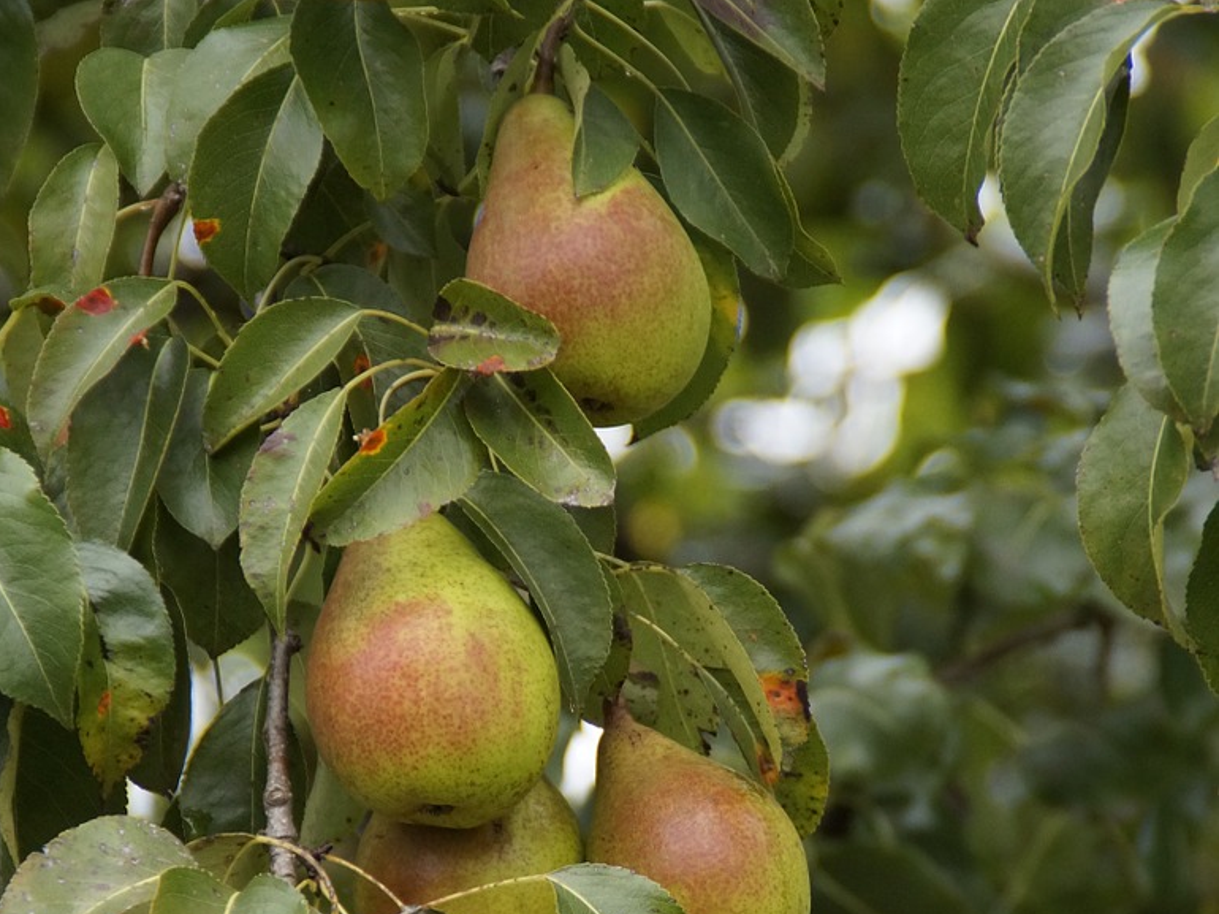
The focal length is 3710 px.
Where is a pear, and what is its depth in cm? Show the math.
Position in the image: (592, 266)
Edges: (502, 121), (668, 396)
Span in the image = √((668 - 502)² + (396 - 121)²) = 321 px
Physical span ≈ 9.0 cm
Depth = focal length × physical span / span in the image = 3710 × 9.0 / 321 = 104.0 cm
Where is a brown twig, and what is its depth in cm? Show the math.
Position in the image: (281, 762)
Edges: (277, 632), (290, 884)
Span in the image = √((290 - 277)² + (884 - 632)²) = 252 px
Physical span ≈ 6.6 cm
Depth = focal length × physical span / span in the image = 3710 × 6.6 / 252 = 97.2 cm
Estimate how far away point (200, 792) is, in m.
1.096
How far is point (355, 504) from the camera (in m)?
0.966
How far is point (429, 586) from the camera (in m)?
0.986
